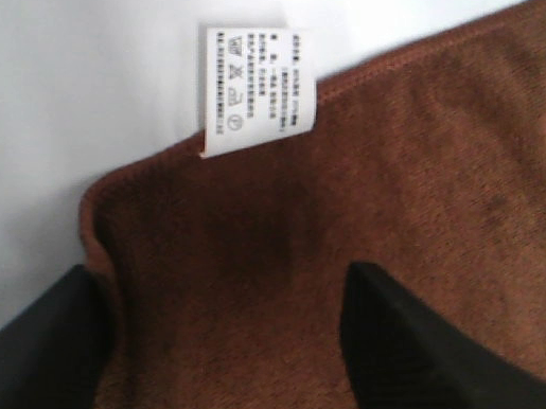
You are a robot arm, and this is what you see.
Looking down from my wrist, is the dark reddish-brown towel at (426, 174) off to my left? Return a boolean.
false

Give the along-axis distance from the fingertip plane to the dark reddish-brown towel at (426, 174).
It's 4.0 cm.

